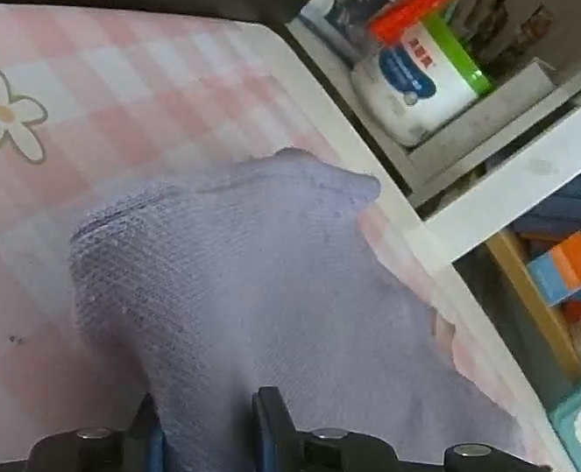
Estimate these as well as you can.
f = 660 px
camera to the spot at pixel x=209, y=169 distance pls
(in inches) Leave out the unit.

10.8

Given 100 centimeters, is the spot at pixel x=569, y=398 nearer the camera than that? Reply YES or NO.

YES

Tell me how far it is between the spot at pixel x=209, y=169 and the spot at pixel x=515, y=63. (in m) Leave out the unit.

0.457

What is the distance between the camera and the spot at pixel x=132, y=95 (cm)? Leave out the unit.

25.8

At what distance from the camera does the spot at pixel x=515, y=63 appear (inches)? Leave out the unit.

24.3

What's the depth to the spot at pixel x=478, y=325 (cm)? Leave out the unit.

47.5

